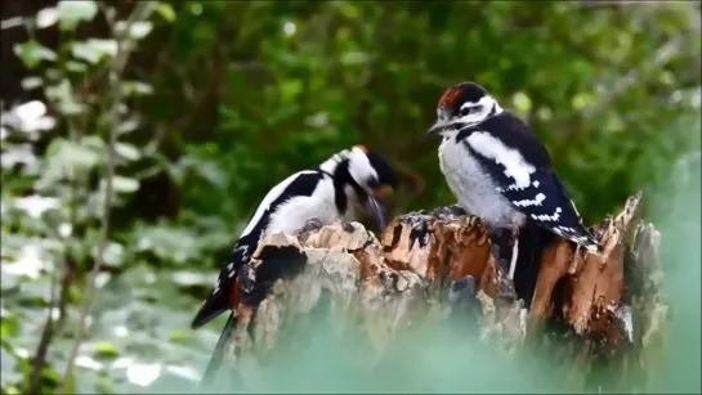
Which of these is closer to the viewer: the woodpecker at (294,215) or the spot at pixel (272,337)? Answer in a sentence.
Of the woodpecker at (294,215) and the spot at pixel (272,337), the shallower in depth is the spot at pixel (272,337).
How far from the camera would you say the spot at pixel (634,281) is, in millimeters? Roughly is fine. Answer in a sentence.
The distance from the camera to the spot at pixel (634,281) is 799 millimeters.
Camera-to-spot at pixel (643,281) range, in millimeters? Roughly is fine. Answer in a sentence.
Measured from the camera, the spot at pixel (643,281) is 798 millimeters away.
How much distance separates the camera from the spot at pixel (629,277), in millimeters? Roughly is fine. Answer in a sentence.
From the look of it, the spot at pixel (629,277) is 798 millimeters from the camera.
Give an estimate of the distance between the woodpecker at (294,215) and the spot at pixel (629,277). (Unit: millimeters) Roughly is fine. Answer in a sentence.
The distance from the woodpecker at (294,215) to the spot at pixel (629,277) is 226 millimeters.
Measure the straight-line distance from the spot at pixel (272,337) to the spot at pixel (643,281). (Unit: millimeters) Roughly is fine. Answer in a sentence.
The distance of the spot at pixel (272,337) from the spot at pixel (643,281) is about 241 millimeters.
